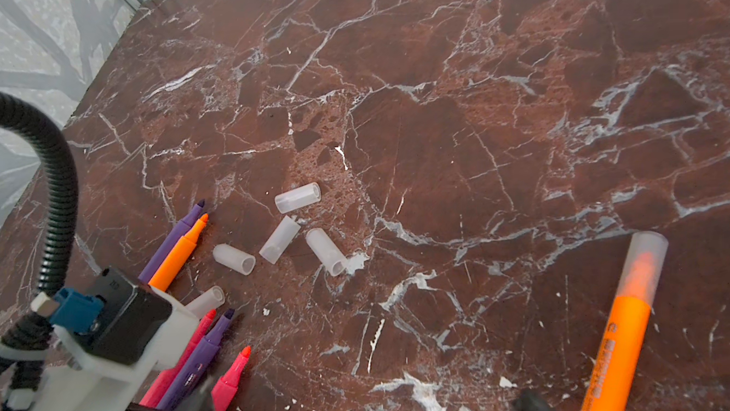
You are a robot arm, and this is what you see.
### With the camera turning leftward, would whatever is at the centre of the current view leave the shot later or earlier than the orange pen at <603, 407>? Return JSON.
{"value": "later"}

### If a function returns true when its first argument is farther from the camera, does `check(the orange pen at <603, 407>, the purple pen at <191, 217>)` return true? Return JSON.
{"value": "no"}

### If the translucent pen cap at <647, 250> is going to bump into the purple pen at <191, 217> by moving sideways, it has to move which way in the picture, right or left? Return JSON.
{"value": "left"}

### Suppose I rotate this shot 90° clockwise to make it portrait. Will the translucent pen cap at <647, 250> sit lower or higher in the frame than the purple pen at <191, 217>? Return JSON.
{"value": "lower"}

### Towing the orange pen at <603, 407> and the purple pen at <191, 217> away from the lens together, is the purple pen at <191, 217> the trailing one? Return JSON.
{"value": "no"}

